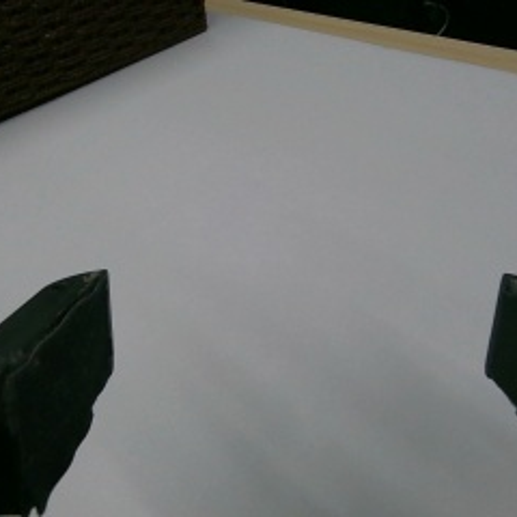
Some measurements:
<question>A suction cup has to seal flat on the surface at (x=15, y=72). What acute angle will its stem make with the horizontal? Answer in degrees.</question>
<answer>2</answer>
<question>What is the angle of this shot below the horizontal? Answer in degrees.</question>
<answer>45</answer>
